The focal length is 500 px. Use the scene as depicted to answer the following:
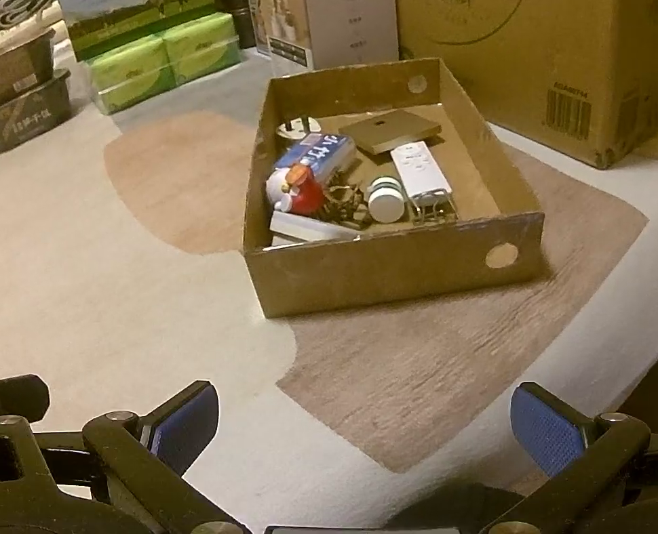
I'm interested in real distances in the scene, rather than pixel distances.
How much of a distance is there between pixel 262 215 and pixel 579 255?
0.260 meters

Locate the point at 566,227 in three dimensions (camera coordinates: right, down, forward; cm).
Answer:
(20.2, -3.4, 40.2)

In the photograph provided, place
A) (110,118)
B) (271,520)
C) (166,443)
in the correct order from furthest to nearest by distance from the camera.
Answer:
1. (110,118)
2. (271,520)
3. (166,443)

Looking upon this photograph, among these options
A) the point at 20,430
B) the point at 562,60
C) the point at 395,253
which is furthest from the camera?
the point at 562,60

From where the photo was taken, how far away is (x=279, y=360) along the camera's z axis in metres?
0.345

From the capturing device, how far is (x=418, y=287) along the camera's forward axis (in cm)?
36.3

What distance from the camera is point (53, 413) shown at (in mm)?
332

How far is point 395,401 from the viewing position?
0.993 ft

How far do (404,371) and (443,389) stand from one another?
29 mm

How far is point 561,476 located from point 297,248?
28.0 centimetres

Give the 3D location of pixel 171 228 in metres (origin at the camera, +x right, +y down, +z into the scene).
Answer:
(-0.156, -0.038, 0.485)

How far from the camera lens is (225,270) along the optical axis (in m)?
0.427

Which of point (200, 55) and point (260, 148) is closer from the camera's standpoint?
point (260, 148)

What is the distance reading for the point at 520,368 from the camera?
12.28 inches

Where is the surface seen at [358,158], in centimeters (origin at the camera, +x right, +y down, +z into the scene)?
(3.1, -11.5, 53.2)

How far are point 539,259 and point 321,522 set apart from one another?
23.8 centimetres

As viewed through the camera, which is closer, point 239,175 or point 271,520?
point 271,520

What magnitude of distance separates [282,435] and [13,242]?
0.431 metres

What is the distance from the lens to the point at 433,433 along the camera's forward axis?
0.939 ft

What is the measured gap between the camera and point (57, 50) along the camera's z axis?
804 millimetres

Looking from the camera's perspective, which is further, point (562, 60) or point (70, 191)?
point (70, 191)

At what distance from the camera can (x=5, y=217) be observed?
56.8cm

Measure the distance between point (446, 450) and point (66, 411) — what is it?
268 millimetres
